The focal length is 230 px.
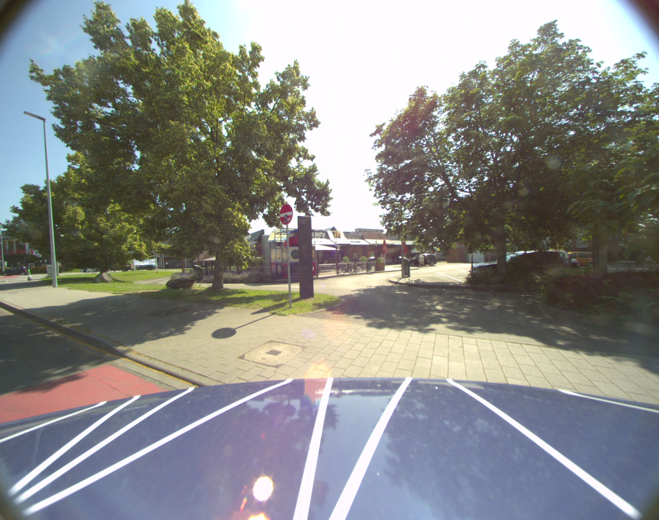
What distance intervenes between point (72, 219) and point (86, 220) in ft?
5.66

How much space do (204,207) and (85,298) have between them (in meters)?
9.19

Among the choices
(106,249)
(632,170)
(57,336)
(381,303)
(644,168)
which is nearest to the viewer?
(644,168)

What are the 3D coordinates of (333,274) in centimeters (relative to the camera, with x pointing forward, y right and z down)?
(1960, 27, 105)

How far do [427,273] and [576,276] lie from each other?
13.4m

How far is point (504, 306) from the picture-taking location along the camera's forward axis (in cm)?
731

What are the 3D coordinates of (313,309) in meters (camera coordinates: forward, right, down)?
(6.83, -0.51, 1.39)

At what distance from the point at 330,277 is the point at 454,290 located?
9.77 m

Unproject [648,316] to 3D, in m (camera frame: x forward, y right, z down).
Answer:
(3.97, 5.46, 0.92)

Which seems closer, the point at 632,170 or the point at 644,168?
the point at 644,168

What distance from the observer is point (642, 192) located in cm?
462

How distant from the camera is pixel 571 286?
5120 millimetres

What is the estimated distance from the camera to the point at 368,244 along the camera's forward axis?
34303 millimetres

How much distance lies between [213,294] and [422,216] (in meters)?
10.1

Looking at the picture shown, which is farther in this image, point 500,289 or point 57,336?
point 500,289

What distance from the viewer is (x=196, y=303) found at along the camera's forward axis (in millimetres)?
7963

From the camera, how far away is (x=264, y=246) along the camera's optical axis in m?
27.6

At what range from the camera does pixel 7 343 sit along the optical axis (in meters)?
5.06

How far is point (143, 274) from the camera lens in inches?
1152

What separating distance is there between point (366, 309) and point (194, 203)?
5657mm

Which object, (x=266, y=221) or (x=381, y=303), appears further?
(x=266, y=221)

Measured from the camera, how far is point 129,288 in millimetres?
13640

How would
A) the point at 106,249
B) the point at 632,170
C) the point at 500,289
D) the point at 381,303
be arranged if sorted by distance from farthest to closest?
the point at 106,249
the point at 500,289
the point at 381,303
the point at 632,170
